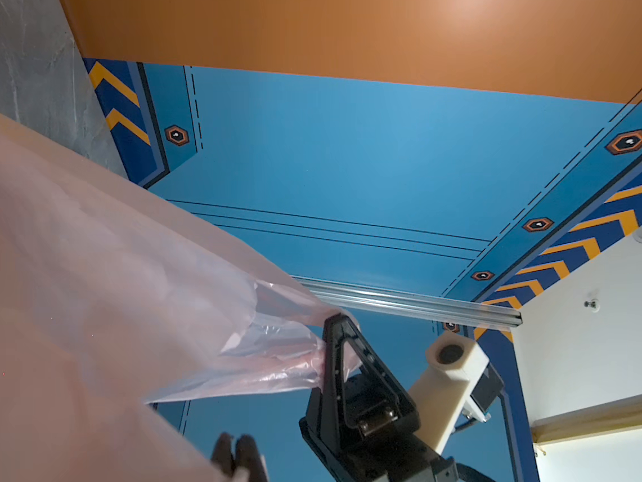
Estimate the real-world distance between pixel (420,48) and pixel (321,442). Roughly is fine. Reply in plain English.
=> Estimated: 0.45 m.
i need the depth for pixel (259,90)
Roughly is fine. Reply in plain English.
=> It's roughly 0.57 m from the lens.
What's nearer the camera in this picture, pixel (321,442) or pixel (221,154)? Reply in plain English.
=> Pixel (321,442) is closest.
